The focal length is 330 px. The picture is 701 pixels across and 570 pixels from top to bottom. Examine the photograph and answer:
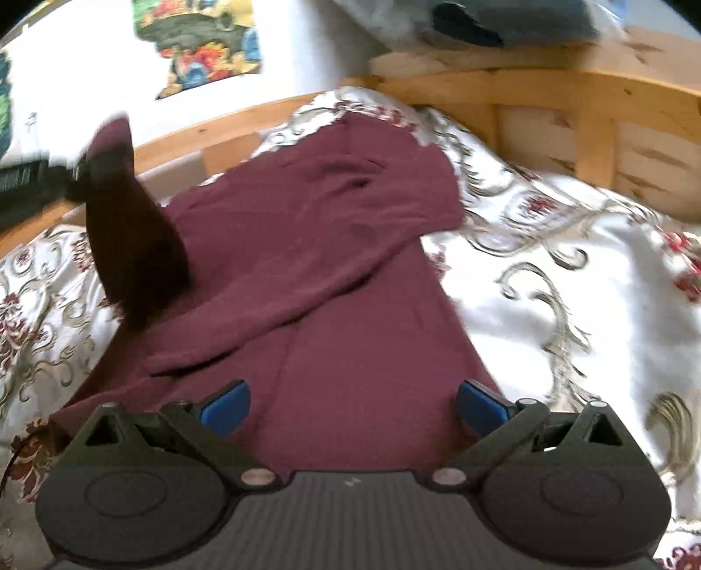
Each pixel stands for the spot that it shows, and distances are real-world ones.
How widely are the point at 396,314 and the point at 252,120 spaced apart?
20.42 inches

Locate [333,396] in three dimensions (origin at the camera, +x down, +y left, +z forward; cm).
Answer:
(5.6, 1.3, 19.6)

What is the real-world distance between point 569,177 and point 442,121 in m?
0.216

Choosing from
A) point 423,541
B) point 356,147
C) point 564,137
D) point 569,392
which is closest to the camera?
point 423,541

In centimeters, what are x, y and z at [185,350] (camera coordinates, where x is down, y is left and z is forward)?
(3.8, 14.4, 24.7)

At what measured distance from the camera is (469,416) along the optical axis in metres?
0.119

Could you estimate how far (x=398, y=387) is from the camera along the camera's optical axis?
0.188 m

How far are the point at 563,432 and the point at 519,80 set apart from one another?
418 mm

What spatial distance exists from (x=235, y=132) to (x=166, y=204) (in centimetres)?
19.0

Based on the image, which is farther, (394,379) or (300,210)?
(300,210)

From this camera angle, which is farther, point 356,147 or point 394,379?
point 356,147

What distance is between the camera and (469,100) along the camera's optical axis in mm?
388

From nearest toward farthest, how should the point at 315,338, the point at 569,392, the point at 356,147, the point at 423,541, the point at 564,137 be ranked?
the point at 423,541
the point at 569,392
the point at 315,338
the point at 564,137
the point at 356,147

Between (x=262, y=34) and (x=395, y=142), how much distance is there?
0.446 m

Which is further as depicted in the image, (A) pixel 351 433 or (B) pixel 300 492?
(A) pixel 351 433

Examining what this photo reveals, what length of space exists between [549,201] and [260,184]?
1.155 feet

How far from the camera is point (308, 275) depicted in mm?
297

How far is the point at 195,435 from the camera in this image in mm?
70

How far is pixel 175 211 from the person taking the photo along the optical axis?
0.433m

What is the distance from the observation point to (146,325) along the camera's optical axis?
0.288m

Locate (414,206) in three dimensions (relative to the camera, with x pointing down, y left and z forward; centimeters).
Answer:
(-9.8, -5.9, 31.2)

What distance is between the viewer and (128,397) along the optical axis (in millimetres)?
199

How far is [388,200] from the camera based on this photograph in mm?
319
